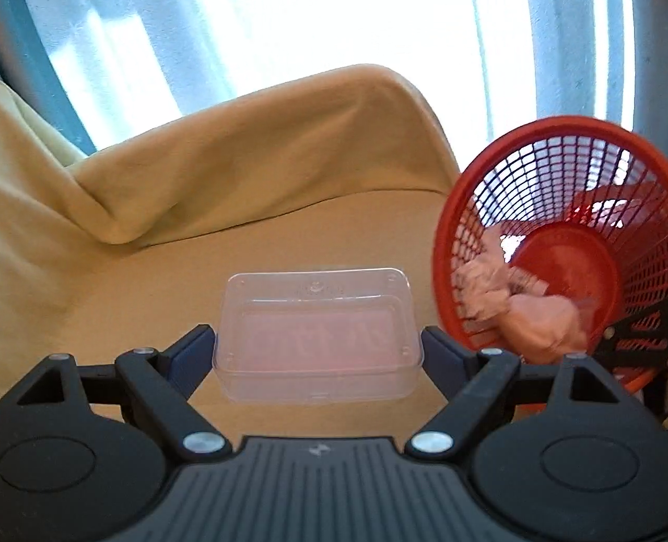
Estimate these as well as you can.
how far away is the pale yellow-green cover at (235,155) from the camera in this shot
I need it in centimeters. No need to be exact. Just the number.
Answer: 50
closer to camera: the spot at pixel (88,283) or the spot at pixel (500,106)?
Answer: spot at pixel (88,283)
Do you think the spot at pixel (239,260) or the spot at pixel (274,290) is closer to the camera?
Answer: spot at pixel (274,290)
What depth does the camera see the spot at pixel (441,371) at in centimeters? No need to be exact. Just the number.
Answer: 12
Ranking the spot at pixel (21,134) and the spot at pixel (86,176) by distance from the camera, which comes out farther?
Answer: spot at pixel (86,176)
